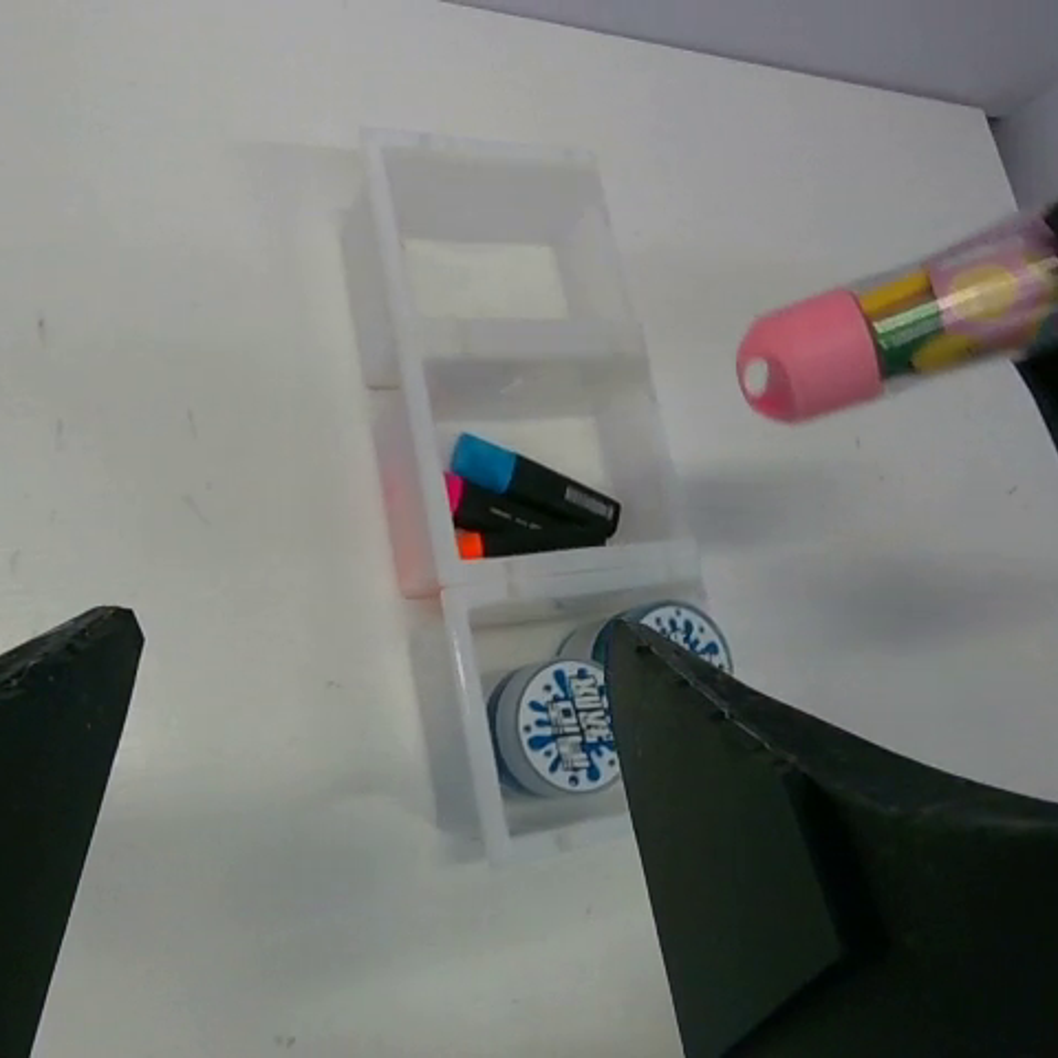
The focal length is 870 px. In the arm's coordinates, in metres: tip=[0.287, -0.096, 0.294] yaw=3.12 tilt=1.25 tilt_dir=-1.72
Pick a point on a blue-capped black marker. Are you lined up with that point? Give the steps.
Blue-capped black marker: at (486, 463)
Where the gripper would land if lowered straight down: (179, 762)
Offset right in the image ≈ 0.149 m
Offset up in the image ≈ 0.163 m
Image right, in the arm's axes = (cos(yaw), sin(yaw)) = (cos(3.12), sin(3.12)) = (-1.000, 0.022)
Image up, in the arm's axes = (-sin(yaw), cos(yaw)) = (-0.022, -1.000)
Move = offset right * image right + offset up * image up = 0.149 * (-1.000, 0.022) + 0.163 * (-0.022, -1.000) = (-0.153, -0.160) m
New position = tip + move = (0.287, -0.096) + (-0.153, -0.160) = (0.134, -0.256) m
Distance to move = sqrt((-0.153)^2 + (-0.160)^2) = 0.221 m
Lined up (within 0.02 m)? 0.221 >= 0.02, so no
